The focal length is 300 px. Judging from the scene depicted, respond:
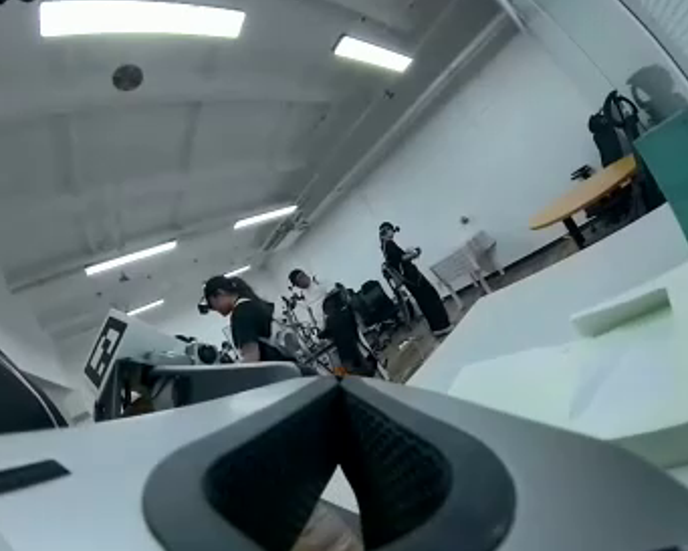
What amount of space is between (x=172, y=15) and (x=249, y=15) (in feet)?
4.921

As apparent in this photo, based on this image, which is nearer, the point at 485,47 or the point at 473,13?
the point at 473,13

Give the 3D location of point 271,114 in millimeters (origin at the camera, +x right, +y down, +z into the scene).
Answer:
(-1058, -2296, 3943)

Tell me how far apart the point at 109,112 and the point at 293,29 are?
7.246 feet

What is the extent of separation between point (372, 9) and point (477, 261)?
3694 millimetres

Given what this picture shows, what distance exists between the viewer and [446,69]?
10.890ft

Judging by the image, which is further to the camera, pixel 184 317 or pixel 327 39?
pixel 184 317

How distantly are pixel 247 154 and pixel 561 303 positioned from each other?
4753 mm

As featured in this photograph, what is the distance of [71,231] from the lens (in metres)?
3.554

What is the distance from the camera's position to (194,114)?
3184 mm

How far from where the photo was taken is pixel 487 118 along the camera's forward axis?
3778 millimetres

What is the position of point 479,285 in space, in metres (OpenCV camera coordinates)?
(1.983, 0.178, 4.299)

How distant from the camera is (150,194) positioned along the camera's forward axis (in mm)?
3982

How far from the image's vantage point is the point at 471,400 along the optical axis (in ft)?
1.917

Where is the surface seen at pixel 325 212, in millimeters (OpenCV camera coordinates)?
(-388, -1315, 6332)

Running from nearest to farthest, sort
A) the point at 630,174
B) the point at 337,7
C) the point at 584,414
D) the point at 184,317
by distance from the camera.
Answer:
the point at 584,414 → the point at 630,174 → the point at 337,7 → the point at 184,317

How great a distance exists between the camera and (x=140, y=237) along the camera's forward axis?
4732 millimetres

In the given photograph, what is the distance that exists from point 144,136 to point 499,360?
13.236ft

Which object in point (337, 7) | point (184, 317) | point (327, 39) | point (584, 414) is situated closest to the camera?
point (584, 414)

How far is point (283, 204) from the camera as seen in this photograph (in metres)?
6.093

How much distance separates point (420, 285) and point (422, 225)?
170.0 cm

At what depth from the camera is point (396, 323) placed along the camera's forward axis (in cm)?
554.2

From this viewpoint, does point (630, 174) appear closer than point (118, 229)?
Yes
